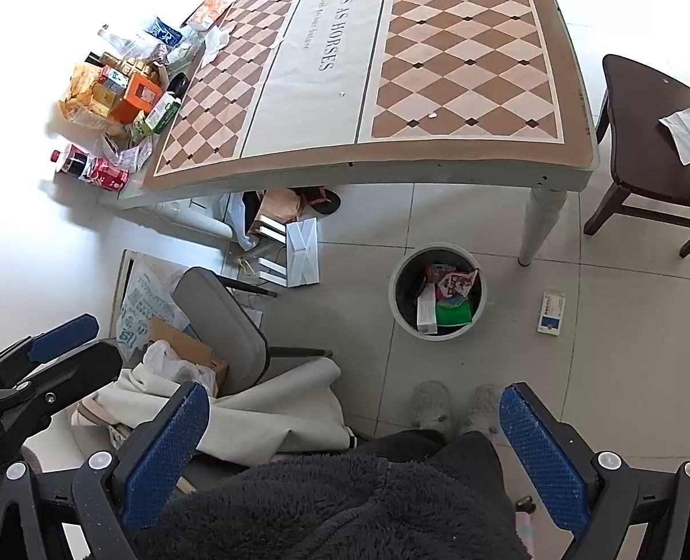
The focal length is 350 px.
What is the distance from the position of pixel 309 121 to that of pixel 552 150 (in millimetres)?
374

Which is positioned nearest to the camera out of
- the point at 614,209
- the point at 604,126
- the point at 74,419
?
the point at 74,419

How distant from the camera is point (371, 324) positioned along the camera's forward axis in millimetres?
1202

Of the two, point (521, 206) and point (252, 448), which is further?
point (521, 206)

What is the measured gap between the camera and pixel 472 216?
3.707 ft

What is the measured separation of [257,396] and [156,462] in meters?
0.800

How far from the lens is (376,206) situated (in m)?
1.287

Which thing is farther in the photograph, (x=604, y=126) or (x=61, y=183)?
(x=604, y=126)

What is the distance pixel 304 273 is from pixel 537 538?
4.211 feet

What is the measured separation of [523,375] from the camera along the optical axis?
95.8 cm

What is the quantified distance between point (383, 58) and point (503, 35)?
0.207 meters

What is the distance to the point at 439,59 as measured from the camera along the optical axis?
0.459m

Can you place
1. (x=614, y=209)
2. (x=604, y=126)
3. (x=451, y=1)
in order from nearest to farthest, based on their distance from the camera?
(x=451, y=1), (x=614, y=209), (x=604, y=126)

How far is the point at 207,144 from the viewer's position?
63.7 centimetres

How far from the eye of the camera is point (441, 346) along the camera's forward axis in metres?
1.088

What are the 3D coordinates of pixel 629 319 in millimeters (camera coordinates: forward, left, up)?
(835, -896, -120)

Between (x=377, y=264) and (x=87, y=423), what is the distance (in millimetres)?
1028

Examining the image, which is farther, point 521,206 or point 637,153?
point 521,206

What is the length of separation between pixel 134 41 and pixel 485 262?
1.379 meters

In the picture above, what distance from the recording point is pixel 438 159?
0.430m

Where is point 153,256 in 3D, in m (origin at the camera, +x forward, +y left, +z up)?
(1.090, 0.666, 0.085)

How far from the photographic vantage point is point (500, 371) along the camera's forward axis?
3.255 ft

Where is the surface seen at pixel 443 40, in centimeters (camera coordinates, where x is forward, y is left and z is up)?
(46.4, -15.9, 39.7)
